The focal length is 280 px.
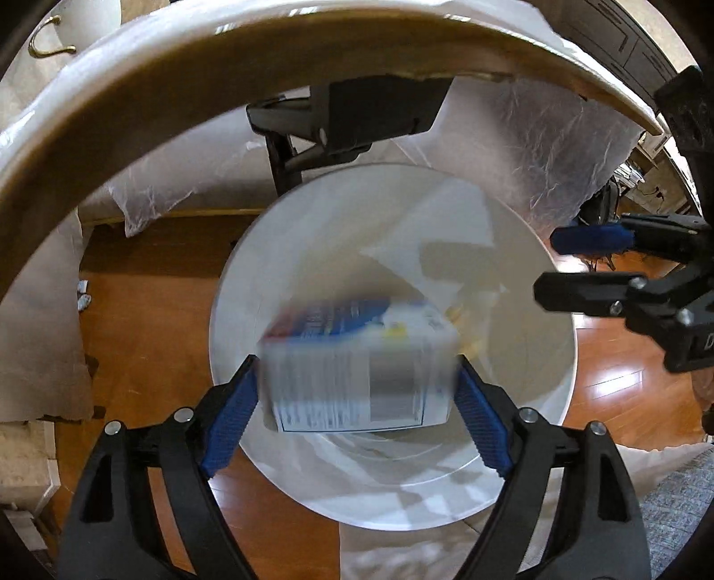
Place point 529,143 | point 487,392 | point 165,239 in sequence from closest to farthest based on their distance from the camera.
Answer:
1. point 487,392
2. point 529,143
3. point 165,239

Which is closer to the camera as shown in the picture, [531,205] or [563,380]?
[563,380]

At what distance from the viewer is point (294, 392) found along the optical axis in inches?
3.61

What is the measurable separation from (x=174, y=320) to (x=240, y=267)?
33.88 inches

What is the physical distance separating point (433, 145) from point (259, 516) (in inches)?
45.47

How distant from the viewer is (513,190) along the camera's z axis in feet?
1.504

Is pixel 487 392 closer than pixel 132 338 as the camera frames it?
Yes

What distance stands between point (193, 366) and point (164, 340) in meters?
0.153

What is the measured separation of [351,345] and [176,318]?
941 millimetres

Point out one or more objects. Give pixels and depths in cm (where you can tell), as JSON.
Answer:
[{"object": "small printed carton", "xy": [357, 356], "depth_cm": 9.0}, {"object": "plastic-covered table", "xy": [179, 80]}, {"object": "white trash bin", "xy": [240, 276], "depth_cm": 15.0}]

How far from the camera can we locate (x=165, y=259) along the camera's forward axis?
0.869 m

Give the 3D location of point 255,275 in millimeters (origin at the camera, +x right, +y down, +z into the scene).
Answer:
(-59, -10, 158)

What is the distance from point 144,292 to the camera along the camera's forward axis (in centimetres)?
81.9

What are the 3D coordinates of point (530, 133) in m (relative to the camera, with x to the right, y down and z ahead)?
(0.313, -0.279, 0.351)

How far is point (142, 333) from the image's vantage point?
0.767 metres

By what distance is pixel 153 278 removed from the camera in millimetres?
841

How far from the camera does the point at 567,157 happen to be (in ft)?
1.025

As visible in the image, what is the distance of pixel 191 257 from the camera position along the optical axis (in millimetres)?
880
